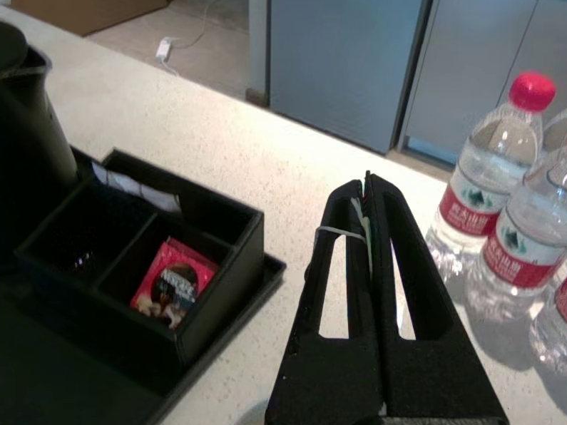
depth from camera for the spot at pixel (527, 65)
From the look of it, the spot at pixel (527, 65) is 1.36 m from the camera.
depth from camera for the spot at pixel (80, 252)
From the look of it, the spot at pixel (80, 252) is 0.45 m from the camera.
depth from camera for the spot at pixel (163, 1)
From the look of it, the spot at pixel (163, 1) is 2.93 m from the camera.
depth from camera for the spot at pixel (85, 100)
From the look of it, the spot at pixel (85, 100) is 0.67 m from the camera.
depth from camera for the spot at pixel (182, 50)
From the look of it, the spot at pixel (182, 50) is 2.44 m from the camera.
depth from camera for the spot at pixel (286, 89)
From the look of it, the spot at pixel (286, 89) is 1.88 m from the camera.
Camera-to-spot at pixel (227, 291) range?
Relative to the camera, the spot at pixel (227, 291) sits at a depth of 0.38 m.
